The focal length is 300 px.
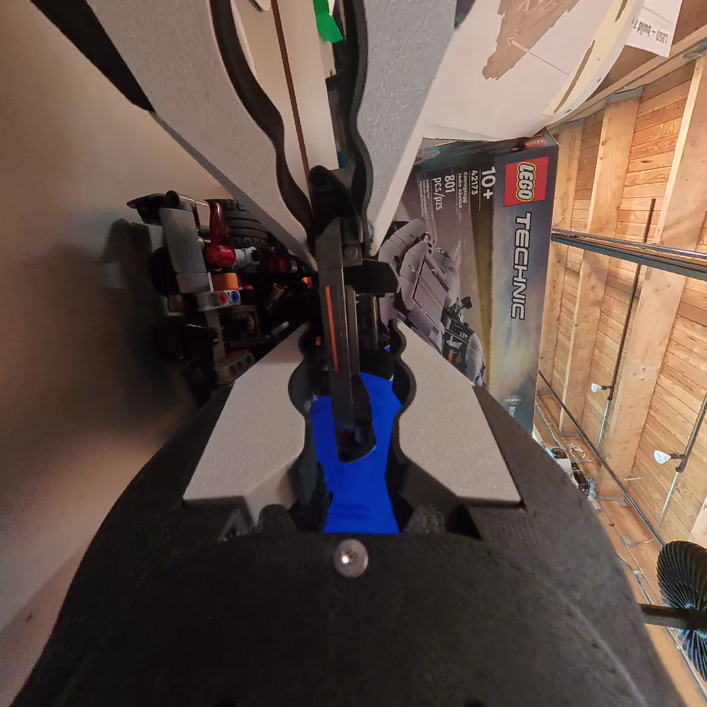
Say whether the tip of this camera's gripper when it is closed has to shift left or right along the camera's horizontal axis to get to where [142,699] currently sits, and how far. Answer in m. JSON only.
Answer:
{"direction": "left", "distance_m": 0.026}

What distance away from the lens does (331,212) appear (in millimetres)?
99

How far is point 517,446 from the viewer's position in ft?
0.243

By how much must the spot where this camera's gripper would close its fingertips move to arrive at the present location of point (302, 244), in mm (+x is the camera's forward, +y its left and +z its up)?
(-54, 17, 21)

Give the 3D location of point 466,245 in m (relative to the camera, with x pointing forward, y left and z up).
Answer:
(0.344, -0.131, 0.126)

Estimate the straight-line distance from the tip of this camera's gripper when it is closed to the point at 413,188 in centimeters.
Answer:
25.7

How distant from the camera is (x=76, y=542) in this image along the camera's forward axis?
0.106 metres

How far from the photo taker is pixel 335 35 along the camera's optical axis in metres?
1.310

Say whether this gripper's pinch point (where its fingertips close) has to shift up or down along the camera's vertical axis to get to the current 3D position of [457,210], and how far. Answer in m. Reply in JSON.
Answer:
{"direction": "up", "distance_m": 0.146}

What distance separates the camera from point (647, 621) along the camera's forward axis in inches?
35.09

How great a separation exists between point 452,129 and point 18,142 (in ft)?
0.833

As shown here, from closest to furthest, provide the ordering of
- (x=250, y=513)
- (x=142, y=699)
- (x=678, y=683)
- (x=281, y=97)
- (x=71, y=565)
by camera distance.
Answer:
1. (x=142, y=699)
2. (x=250, y=513)
3. (x=71, y=565)
4. (x=281, y=97)
5. (x=678, y=683)

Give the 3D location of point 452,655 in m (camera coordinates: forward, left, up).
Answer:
(0.040, -0.013, -0.041)

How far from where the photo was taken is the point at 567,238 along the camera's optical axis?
401.7cm

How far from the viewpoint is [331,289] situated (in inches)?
3.95

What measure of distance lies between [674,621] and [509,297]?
1260 mm

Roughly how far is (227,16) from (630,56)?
14.785 feet

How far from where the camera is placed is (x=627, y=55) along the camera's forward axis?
8.878ft

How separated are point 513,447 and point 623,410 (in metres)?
4.539

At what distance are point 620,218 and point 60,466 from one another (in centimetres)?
508.3

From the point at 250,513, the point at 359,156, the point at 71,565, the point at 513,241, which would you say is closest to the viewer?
the point at 250,513

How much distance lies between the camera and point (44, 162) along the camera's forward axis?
0.103m

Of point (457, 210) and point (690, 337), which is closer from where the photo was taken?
point (457, 210)

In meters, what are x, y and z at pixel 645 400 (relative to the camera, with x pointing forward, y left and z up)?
(3.262, -3.213, -0.512)

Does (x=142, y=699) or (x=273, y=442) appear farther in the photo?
(x=273, y=442)

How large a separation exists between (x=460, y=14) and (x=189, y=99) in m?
0.057

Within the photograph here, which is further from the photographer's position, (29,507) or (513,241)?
(513,241)
